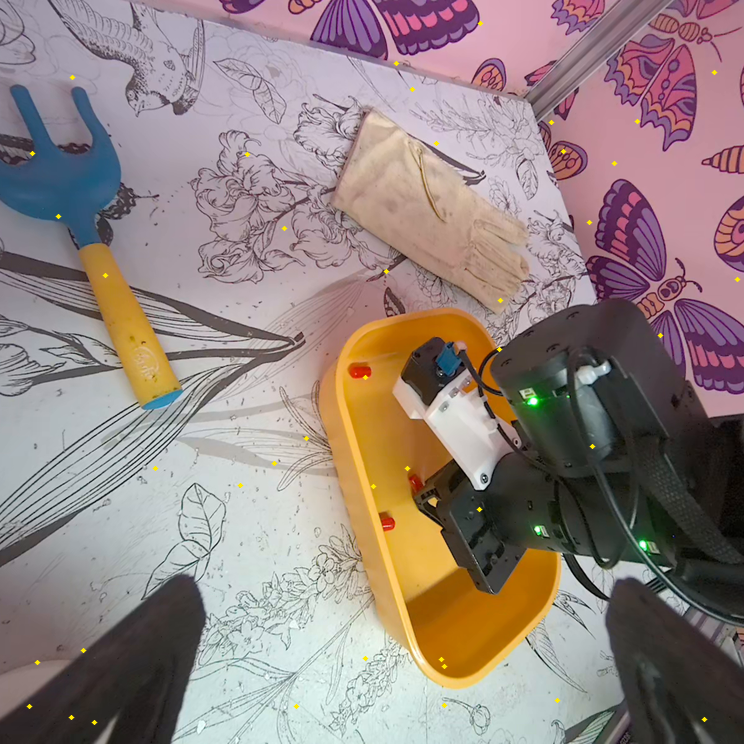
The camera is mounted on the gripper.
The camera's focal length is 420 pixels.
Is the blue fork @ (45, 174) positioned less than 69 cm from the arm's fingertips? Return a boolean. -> True
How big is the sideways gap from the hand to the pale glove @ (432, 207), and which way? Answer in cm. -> Probably 2.7 cm to the right.
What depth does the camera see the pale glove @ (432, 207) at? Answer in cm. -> I'd estimate 46.1 cm.
